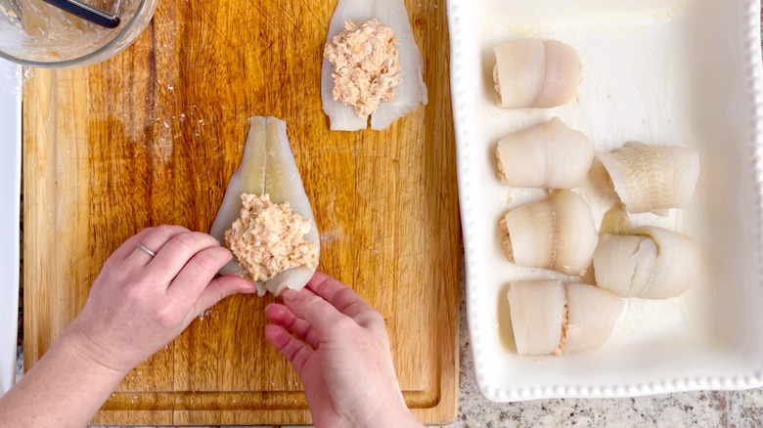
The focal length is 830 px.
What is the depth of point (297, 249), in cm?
81.2
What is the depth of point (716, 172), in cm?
83.0
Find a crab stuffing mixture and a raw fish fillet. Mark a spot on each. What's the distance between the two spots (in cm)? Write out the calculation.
Crab stuffing mixture: at (364, 65), depth: about 82.8 cm
Raw fish fillet: at (275, 183), depth: about 83.9 cm
Difference in the image plane: about 14.7 cm
Depth difference = 83.9 - 82.8 = 1.1 cm
Total distance = sqrt(difference in the image plane^2 + depth difference^2) = sqrt(14.7^2 + 1.1^2) = 14.7 cm
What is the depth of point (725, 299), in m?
0.823
